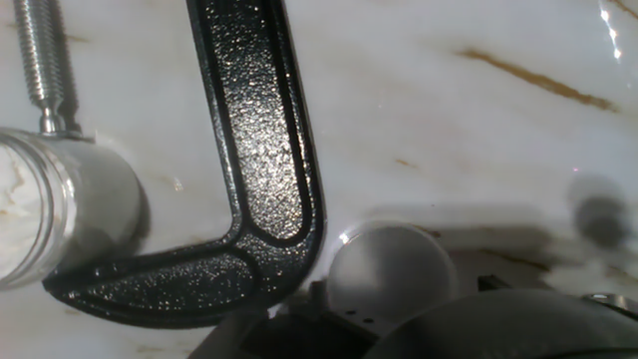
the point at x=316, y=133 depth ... 24.0 centimeters
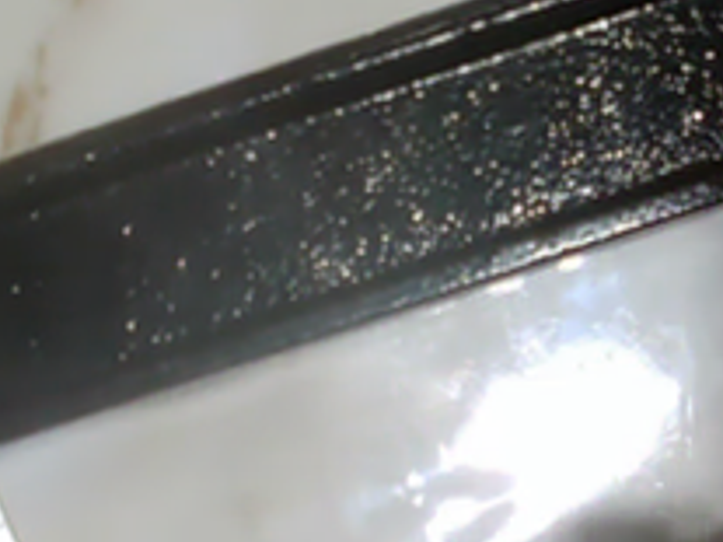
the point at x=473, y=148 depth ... 26.6 centimeters
